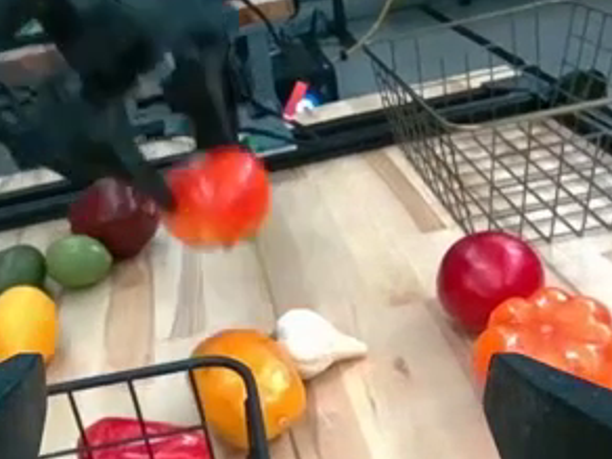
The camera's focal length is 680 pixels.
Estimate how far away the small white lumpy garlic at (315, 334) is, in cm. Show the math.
Actual size: about 4.4 cm
Opposite edges: (297, 308), (336, 363)
Apparent size = sqrt((336 - 297)^2 + (363 - 308)^2) = 67 px
Distance = focal length * actual size / apparent size = 680 * 4.4 / 67 = 44.7 cm
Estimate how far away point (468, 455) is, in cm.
37.9
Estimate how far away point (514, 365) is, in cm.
10.1
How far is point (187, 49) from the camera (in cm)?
46.2
